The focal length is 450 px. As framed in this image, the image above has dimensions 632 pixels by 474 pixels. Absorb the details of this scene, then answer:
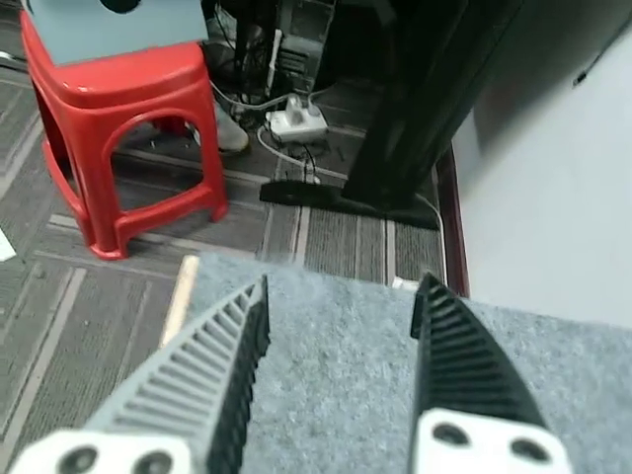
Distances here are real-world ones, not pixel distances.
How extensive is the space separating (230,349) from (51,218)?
0.967 m

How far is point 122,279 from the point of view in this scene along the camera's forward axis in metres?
0.893

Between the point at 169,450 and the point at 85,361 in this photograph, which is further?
the point at 85,361

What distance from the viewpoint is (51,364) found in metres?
0.806

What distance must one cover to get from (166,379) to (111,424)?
0.013 meters

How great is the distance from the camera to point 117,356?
83.3cm

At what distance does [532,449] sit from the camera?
7.3 cm

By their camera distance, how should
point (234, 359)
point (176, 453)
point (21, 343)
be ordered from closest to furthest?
point (176, 453)
point (234, 359)
point (21, 343)

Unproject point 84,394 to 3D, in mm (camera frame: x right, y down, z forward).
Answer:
(-394, 288, 798)

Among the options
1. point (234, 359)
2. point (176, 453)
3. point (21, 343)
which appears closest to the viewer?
point (176, 453)

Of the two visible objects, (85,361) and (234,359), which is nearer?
(234,359)

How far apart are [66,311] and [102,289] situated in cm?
7.1

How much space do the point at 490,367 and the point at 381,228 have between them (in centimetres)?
99.8

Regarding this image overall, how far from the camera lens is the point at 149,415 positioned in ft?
0.269

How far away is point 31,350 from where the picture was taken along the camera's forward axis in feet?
2.663

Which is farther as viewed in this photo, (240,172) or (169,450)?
(240,172)

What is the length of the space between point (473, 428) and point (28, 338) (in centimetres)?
93.1

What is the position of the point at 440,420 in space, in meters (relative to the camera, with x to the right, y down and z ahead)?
(0.022, 0.031, 0.075)

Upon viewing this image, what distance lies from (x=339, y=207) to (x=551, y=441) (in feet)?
3.276

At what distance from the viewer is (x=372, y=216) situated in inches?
42.57

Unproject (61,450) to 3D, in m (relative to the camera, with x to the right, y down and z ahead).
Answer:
(-0.038, 0.034, 0.070)

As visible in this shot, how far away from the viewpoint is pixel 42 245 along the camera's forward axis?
895 mm

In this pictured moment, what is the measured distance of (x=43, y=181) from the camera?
3.136 feet
